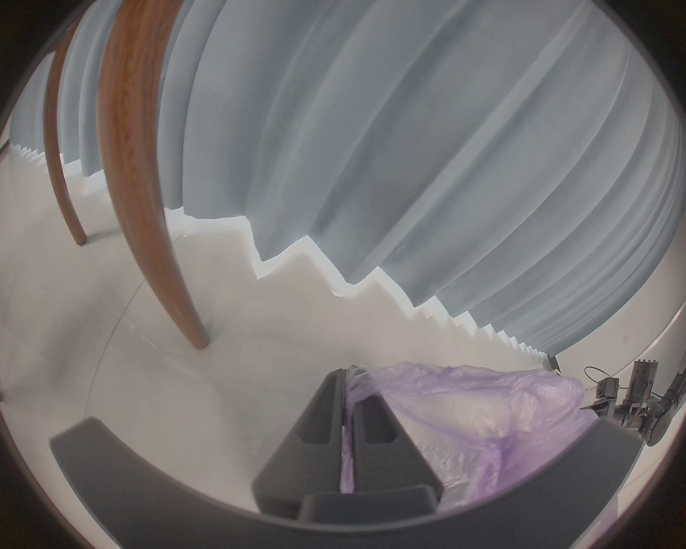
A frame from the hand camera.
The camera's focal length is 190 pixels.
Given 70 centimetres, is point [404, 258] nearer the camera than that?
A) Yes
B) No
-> A
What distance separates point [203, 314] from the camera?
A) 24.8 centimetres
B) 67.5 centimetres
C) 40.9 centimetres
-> A
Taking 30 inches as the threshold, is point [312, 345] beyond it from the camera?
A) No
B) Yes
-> A
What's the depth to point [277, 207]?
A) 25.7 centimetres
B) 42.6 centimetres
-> A
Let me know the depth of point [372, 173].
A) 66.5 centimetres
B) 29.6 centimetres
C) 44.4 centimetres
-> B
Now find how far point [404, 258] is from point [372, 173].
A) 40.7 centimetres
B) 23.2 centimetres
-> B
